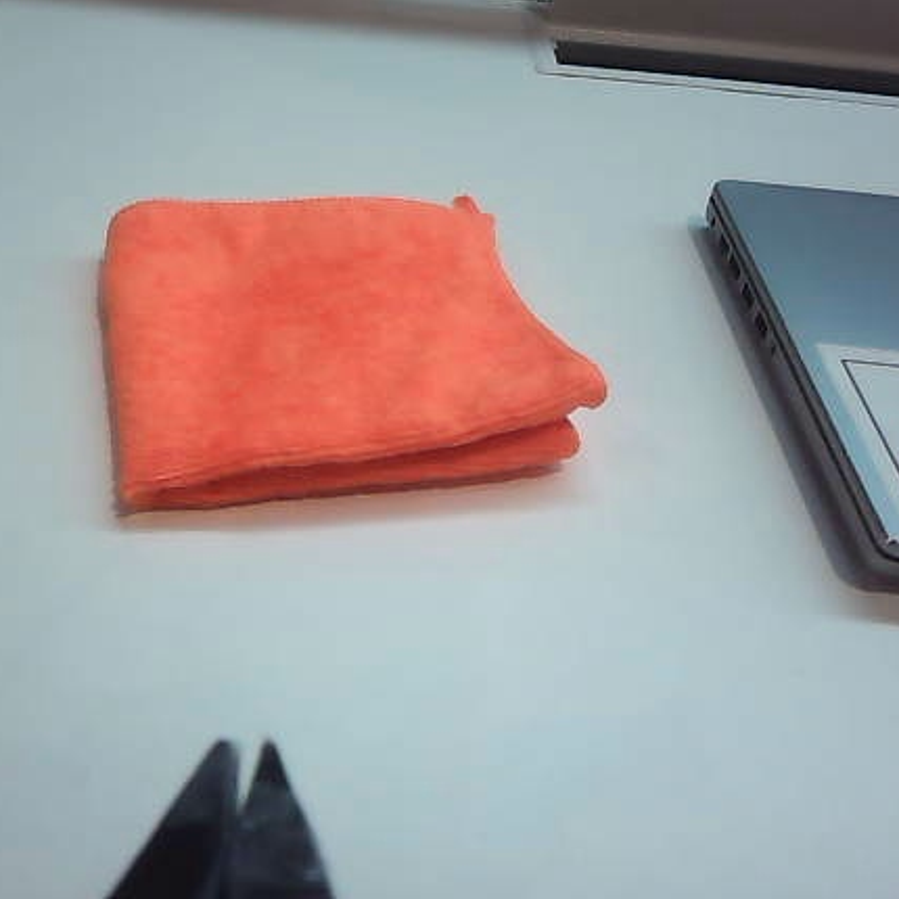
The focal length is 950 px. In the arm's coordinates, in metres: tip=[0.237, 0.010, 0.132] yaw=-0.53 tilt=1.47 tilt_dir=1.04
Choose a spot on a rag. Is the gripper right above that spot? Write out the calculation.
Rag: at (331, 343)
Where the gripper would land: below the picture
Offset right in the picture ≈ 0.010 m
Offset up in the picture ≈ 0.213 m
Picture right, in the arm's axes = (cos(yaw), sin(yaw)) = (cos(-0.53), sin(-0.53)) = (0.863, -0.506)
Picture up, in the arm's axes = (-sin(yaw), cos(yaw)) = (0.506, 0.863)
Move = offset right * picture right + offset up * picture up = 0.010 * (0.863, -0.506) + 0.213 * (0.506, 0.863) = (0.116, 0.179) m
New position = tip + move = (0.237, 0.010) + (0.116, 0.179) = (0.353, 0.189) m
Length of the move = sqrt(0.116^2 + 0.179^2) = 0.213 m
Lined up (within 0.02 m)? 0.213 >= 0.02, so no
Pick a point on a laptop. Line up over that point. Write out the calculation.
Laptop: at (874, 343)
Where the gripper would land: below the picture
Offset right in the picture ≈ 0.202 m
Offset up in the picture ≈ 0.234 m
Picture right, in the arm's axes = (cos(yaw), sin(yaw)) = (cos(-0.53), sin(-0.53)) = (0.863, -0.506)
Picture up, in the arm's axes = (-sin(yaw), cos(yaw)) = (0.506, 0.863)
Move = offset right * picture right + offset up * picture up = 0.202 * (0.863, -0.506) + 0.234 * (0.506, 0.863) = (0.293, 0.100) m
New position = tip + move = (0.237, 0.010) + (0.293, 0.100) = (0.530, 0.110) m
Length of the move = sqrt(0.293^2 + 0.100^2) = 0.310 m
Lined up before the move (within 0.02 m)? 0.310 >= 0.02, so no
